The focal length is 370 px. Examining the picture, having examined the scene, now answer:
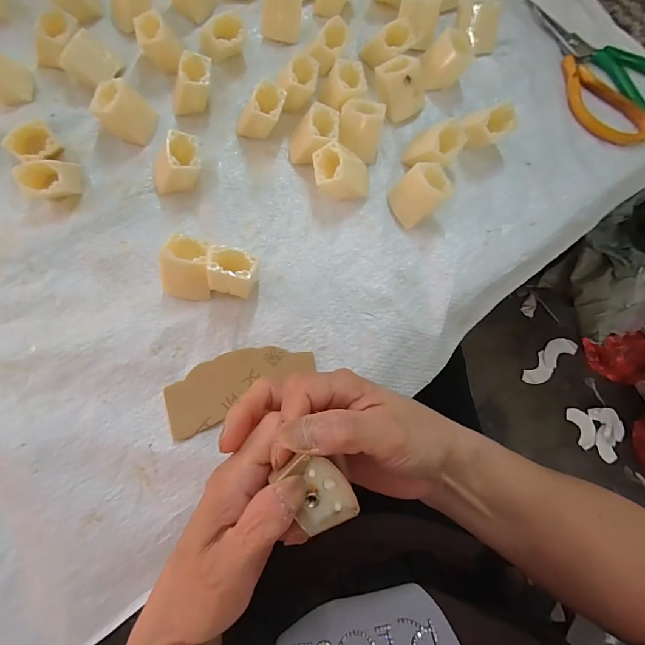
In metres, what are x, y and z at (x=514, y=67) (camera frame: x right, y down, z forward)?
(0.190, -0.252, 0.364)

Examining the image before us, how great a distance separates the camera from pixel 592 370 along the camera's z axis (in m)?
1.023

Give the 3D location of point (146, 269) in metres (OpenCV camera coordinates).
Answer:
(-0.144, -0.043, 0.302)

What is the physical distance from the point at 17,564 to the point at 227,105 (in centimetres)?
39.4

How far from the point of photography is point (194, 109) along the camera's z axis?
337 mm

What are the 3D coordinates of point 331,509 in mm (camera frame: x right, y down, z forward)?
(4, 88, 174)

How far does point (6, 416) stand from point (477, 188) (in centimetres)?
42.0

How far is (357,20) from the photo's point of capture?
0.382 m

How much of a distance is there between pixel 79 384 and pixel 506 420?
979 millimetres

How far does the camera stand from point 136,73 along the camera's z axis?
34.6 cm

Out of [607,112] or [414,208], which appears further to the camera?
[607,112]

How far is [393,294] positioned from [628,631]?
251mm

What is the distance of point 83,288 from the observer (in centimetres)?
29.7

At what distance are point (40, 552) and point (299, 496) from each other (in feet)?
0.667

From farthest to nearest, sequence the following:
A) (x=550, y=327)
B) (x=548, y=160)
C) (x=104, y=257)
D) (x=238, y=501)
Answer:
(x=550, y=327) > (x=548, y=160) > (x=104, y=257) > (x=238, y=501)

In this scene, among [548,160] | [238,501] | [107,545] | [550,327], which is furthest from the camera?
[550,327]

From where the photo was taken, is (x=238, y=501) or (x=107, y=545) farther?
(x=107, y=545)

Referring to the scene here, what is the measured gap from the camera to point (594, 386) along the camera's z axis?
1.025 meters

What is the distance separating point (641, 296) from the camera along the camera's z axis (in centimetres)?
82.8

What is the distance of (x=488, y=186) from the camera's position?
0.335 meters

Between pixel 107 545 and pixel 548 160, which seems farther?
pixel 548 160

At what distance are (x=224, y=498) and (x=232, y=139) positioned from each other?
30.1 cm

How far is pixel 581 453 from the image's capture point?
0.986 meters
